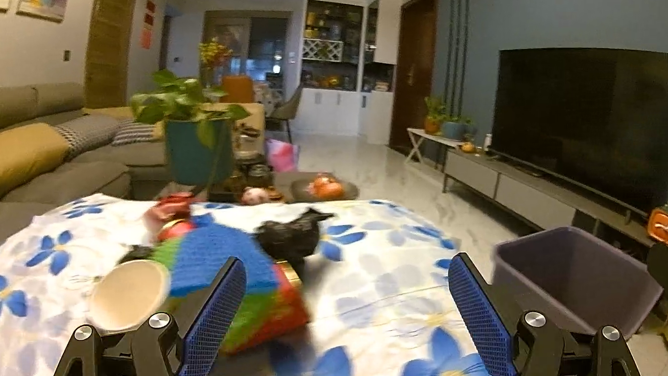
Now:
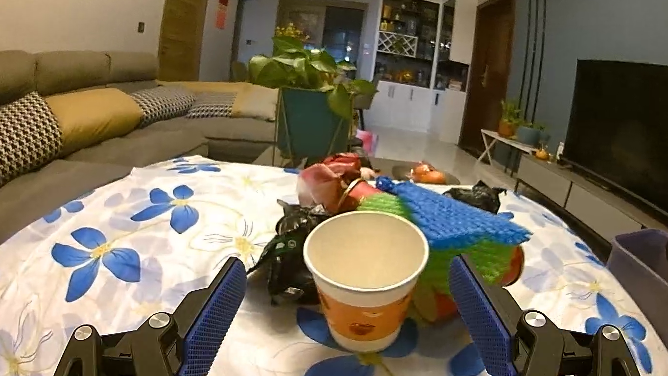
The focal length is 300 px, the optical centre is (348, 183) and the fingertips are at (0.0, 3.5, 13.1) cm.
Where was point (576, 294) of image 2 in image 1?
[402, 330]
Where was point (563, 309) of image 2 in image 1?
[380, 348]
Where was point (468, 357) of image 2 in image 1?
out of view
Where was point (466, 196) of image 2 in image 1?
[272, 231]
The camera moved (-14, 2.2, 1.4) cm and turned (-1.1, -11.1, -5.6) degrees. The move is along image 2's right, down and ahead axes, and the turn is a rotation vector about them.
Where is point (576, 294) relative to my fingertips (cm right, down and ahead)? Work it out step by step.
Match in image 1: (402, 330)
Lens distortion: too large to triangulate
Depth ≈ 21.1 cm
Right of the camera ≈ 22.0 cm
Down from the camera ≈ 10.7 cm
From the fingertips = (right, down, depth) - fingertips = (22.0, 10.7, 21.1) - (0.0, 3.5, 13.1) = (22.0, 7.2, 8.0) cm
Is that point where the fingertips would close? no
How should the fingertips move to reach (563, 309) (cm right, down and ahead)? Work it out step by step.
Match in image 1: (380, 348)
Lens distortion: too large to triangulate
Depth ≈ 19.9 cm
Right of the camera ≈ 19.3 cm
Down from the camera ≈ 11.3 cm
From the fingertips = (right, down, depth) - fingertips = (19.3, 11.3, 19.9) - (0.0, 3.5, 13.1) = (19.3, 7.8, 6.8) cm
Is that point where the fingertips would close? no
